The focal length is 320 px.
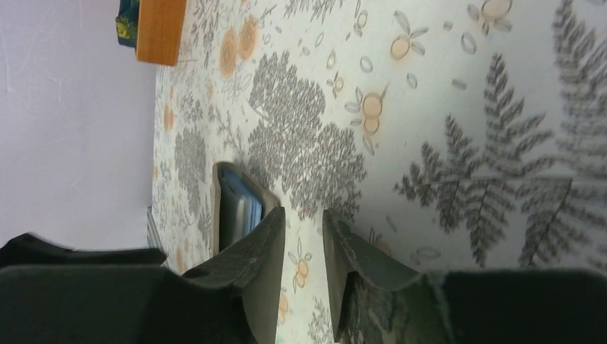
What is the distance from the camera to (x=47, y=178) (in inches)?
23.07

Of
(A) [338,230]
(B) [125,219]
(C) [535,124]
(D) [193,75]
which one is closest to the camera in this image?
(C) [535,124]

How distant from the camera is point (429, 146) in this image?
10.6cm

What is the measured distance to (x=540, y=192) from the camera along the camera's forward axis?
0.080 meters

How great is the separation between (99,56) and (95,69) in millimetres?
24

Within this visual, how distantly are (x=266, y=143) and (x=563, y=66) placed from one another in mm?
158

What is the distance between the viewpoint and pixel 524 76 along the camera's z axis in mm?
82

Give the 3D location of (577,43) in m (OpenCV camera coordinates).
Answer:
(0.064, -0.030, 0.073)

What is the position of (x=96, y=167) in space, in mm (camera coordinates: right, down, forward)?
(-407, -9, 619)

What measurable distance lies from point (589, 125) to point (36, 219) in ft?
2.581

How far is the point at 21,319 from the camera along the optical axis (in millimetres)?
31

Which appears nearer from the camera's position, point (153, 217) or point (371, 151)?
point (371, 151)

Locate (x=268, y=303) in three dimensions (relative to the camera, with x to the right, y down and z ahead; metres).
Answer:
(-0.010, 0.038, 0.091)

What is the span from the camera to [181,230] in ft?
1.378

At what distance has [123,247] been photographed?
2.314ft

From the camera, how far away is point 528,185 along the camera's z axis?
82 mm

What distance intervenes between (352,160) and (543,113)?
0.072 m

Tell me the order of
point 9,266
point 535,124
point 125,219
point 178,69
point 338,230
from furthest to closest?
1. point 125,219
2. point 178,69
3. point 9,266
4. point 338,230
5. point 535,124

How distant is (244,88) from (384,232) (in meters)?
0.158

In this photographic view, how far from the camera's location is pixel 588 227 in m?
0.072

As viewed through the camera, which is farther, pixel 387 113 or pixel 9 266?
pixel 9 266

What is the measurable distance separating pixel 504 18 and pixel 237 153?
0.652 feet
